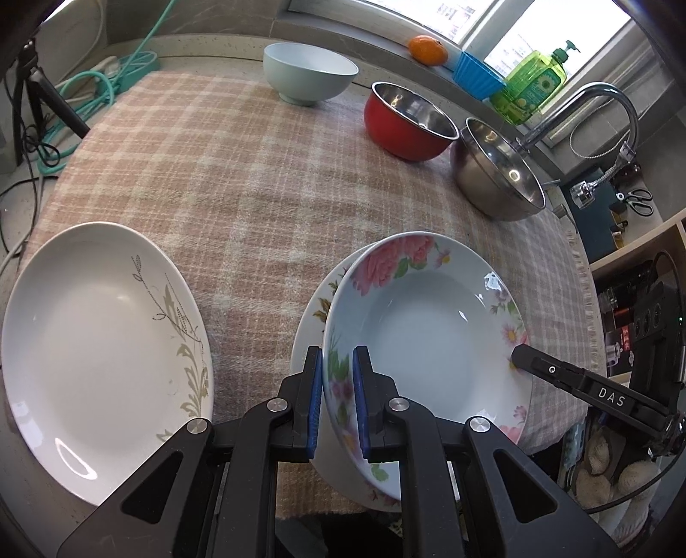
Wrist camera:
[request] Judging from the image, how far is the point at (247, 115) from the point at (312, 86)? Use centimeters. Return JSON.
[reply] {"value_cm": 7.3}
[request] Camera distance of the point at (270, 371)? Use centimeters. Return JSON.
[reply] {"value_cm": 15.6}
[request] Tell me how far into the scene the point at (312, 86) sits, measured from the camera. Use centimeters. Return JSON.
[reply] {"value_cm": 21.2}
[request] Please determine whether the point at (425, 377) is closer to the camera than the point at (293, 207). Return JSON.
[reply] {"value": true}
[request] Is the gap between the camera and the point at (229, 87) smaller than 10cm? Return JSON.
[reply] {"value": false}
